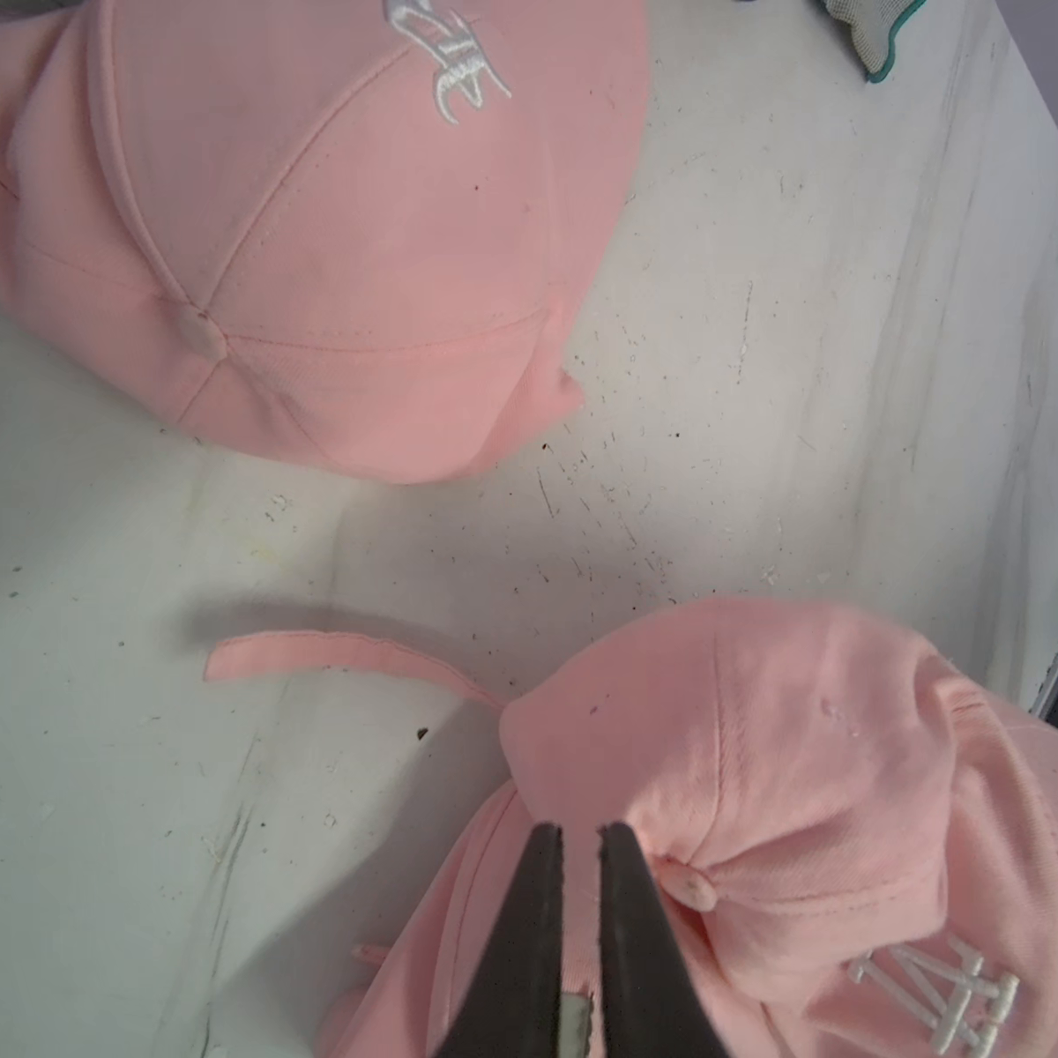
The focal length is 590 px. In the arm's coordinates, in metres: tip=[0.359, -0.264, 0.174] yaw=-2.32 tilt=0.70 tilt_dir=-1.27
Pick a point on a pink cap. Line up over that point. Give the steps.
Pink cap: pixel (289, 204)
Where the gripper would land: (442, 703)
Offset right in the picture ~ -0.056 m
Offset up in the picture ~ 0.138 m
Picture right, in the arm's axes = (cos(yaw), sin(yaw)) = (cos(-2.32), sin(-2.32)) = (-0.681, -0.732)
Picture up, in the arm's axes = (-sin(yaw), cos(yaw)) = (0.732, -0.681)
Move = offset right * picture right + offset up * picture up = -0.056 * (-0.681, -0.732) + 0.138 * (0.732, -0.681) = (0.139, -0.053) m
Goal = tip + move = (0.359, -0.264) + (0.139, -0.053) = (0.498, -0.317) m
Length of the move = sqrt(0.139**2 + (-0.053)**2) = 0.149 m
Lined up to begin with (within 0.02 m)? 0.149 >= 0.02, so no
